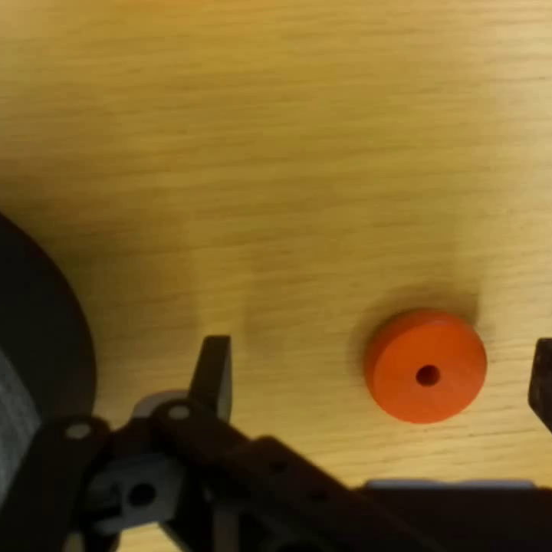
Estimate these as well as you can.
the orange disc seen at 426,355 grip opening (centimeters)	3.8
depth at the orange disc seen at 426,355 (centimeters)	17.1
